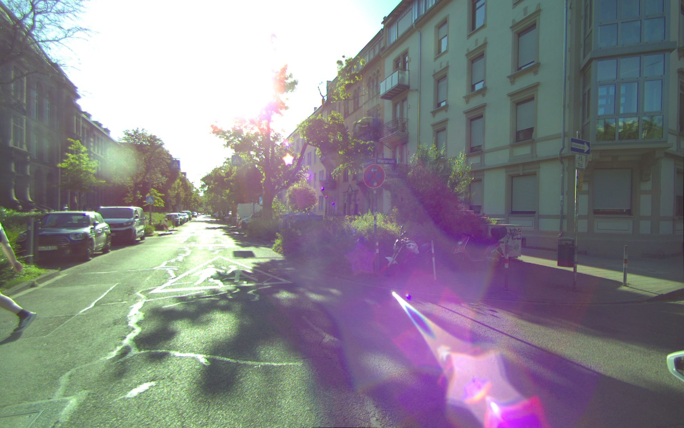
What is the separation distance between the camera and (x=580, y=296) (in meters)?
7.04

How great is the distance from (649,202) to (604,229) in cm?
182

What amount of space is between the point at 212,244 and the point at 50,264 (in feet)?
21.7

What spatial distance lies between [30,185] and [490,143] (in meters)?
45.9

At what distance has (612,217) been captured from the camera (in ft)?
45.1

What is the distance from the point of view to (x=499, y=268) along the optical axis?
9.53 metres

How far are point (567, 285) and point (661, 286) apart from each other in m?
2.12

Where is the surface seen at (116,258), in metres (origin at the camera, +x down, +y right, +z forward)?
(1.21, -6.82, 10.49)

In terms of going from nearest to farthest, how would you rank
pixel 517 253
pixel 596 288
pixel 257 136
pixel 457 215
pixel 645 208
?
pixel 596 288
pixel 457 215
pixel 517 253
pixel 645 208
pixel 257 136

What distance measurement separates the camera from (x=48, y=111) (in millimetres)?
42666

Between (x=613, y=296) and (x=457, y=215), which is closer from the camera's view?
(x=613, y=296)

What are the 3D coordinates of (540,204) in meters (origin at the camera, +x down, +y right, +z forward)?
(-0.53, 8.71, 15.59)

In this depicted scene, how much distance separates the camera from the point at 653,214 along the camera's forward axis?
13543mm

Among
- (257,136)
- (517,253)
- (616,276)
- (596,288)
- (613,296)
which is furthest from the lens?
(257,136)

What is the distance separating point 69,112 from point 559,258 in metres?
56.8

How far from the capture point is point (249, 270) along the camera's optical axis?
8.90 metres

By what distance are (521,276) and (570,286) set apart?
1.16 meters

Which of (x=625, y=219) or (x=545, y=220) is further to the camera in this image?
(x=545, y=220)

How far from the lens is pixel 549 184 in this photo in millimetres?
15157

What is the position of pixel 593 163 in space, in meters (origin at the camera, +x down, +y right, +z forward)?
(-2.05, 10.01, 14.12)

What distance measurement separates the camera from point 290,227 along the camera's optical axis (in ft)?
42.2

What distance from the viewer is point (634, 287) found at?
7.80 meters

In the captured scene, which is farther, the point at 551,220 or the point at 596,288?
the point at 551,220
